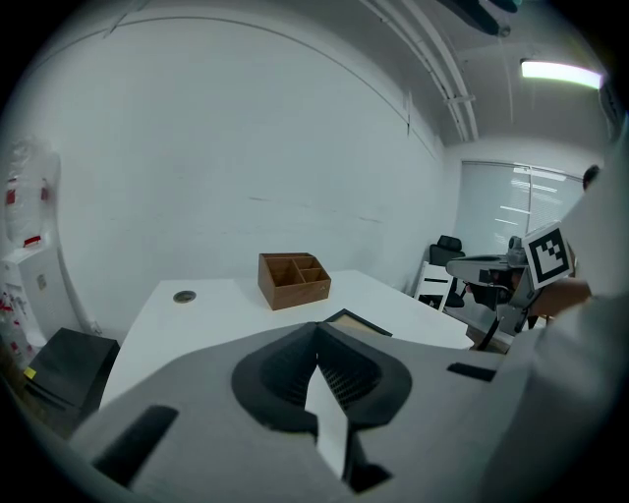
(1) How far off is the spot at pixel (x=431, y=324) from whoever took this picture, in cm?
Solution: approx. 39.1 cm
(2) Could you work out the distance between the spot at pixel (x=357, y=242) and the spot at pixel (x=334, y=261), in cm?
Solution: approx. 22.4 cm
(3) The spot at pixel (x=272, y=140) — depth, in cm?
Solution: approx. 56.7 cm
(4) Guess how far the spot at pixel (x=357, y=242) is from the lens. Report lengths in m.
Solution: approx. 1.035 m
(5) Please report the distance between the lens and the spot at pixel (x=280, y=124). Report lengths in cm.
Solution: approx. 55.3 cm
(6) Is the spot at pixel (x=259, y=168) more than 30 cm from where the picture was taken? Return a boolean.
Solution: true
